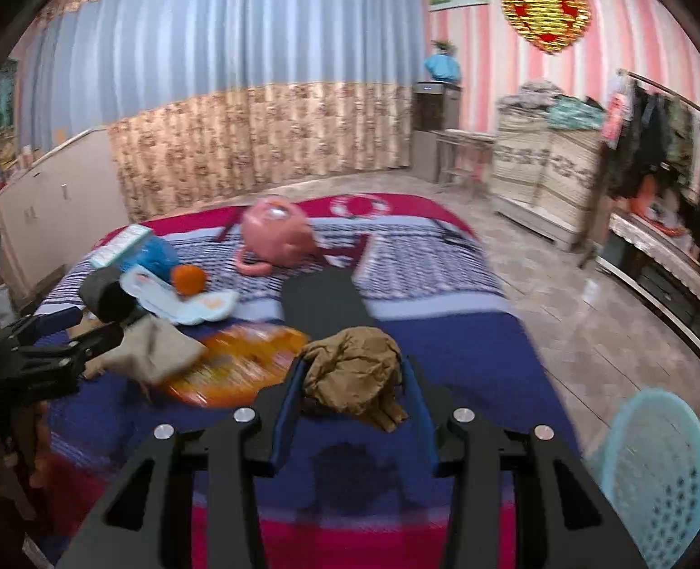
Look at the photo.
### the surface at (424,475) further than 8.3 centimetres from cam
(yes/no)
yes

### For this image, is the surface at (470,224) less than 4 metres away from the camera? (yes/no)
yes

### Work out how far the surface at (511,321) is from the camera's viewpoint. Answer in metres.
0.25 metres

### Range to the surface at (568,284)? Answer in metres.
1.15 metres

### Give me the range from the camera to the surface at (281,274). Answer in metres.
0.32 metres

